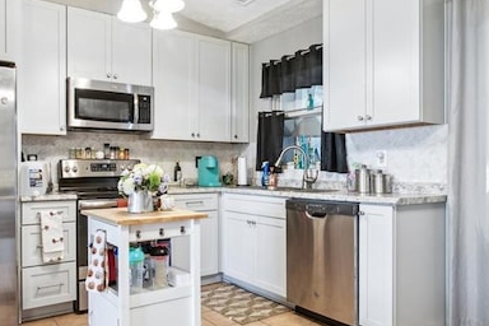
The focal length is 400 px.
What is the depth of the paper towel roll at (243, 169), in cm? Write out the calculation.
Edges: (242, 156), (242, 185)
Real size: about 34.2 cm
Size in pixels = 185 - 156 = 29 px
Distance = focal length * real size / size in pixels = 400 * 34.2 / 29 = 471.7 cm
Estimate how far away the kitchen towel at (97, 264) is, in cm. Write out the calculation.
Edges: (101, 229), (96, 291)
Real size: about 30.5 cm
Size in pixels = sqrt((101 - 96)^2 + (291 - 229)^2) = 62 px
Distance = focal length * real size / size in pixels = 400 * 30.5 / 62 = 196.8 cm
